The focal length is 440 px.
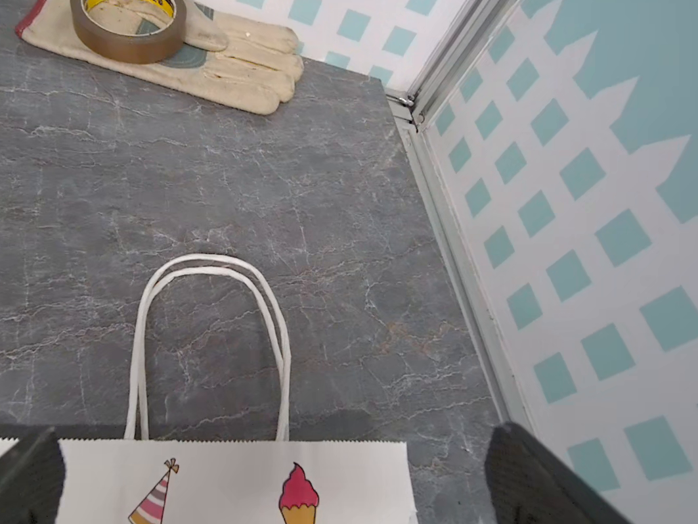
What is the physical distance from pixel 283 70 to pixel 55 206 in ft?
0.853

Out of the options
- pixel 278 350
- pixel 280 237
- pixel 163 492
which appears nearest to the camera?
pixel 163 492

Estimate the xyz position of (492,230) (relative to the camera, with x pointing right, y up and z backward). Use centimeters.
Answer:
(13.3, 3.1, -45.7)

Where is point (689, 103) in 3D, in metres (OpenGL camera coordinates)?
(0.215, 0.098, -0.321)

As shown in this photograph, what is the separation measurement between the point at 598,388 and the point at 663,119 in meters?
0.178

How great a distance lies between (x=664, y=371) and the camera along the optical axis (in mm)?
323

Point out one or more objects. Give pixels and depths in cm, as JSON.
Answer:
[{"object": "handles", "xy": [209, 339], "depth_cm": 26.1}]

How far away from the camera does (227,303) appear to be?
279 mm

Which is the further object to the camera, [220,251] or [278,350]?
[220,251]

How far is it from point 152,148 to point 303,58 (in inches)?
9.42

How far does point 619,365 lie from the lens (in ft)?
1.138

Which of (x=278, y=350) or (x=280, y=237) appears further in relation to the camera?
(x=280, y=237)

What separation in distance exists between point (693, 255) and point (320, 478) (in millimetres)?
260

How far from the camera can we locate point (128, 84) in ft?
1.112

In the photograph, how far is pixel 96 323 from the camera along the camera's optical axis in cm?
23.2

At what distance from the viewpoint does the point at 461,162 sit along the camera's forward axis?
50.2 cm

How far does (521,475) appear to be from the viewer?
0.094 m

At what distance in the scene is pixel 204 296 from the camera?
0.900 ft
